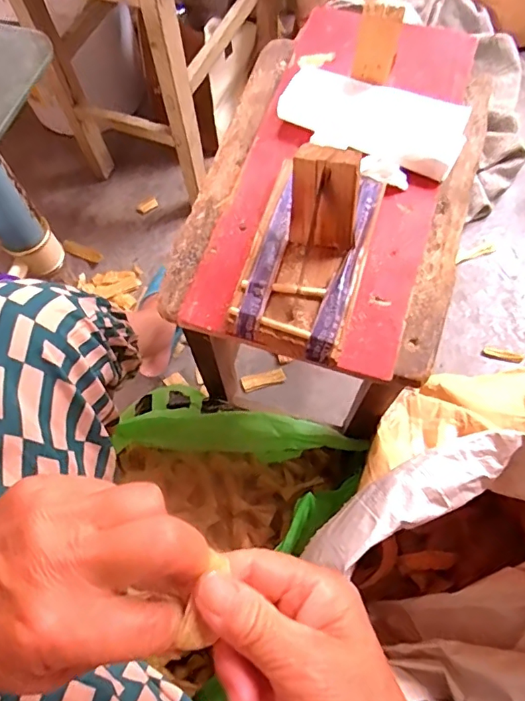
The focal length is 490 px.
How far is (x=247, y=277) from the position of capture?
37.3 centimetres

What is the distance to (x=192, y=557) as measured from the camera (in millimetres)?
197

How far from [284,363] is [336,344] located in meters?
0.476

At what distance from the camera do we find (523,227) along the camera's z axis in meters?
0.928

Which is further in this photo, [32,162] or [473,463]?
[32,162]

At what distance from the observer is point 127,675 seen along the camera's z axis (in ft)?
1.083

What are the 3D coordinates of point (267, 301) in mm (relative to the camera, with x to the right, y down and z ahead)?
(3, -36, 365)

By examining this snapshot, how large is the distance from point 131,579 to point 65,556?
2.7cm

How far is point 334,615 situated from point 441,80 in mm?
476

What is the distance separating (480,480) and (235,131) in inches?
14.79

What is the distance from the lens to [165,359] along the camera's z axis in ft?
2.621

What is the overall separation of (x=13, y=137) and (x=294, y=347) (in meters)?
0.945

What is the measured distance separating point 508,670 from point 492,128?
91.2 centimetres

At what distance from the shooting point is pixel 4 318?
14.94 inches

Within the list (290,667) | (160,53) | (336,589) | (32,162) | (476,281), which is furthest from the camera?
(32,162)

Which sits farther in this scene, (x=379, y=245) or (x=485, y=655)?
(x=485, y=655)

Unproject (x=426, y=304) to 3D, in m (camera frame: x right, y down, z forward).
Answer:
(0.129, -0.036, 0.397)

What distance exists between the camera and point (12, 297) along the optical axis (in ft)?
1.291

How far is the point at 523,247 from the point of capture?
2.986ft

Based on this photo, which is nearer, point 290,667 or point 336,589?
point 290,667

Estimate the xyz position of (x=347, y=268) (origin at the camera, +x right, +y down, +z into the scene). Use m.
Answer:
(0.063, -0.060, 0.371)

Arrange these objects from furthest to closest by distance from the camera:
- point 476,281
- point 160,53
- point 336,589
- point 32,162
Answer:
1. point 32,162
2. point 476,281
3. point 160,53
4. point 336,589

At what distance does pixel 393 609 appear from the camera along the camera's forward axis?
0.619 m
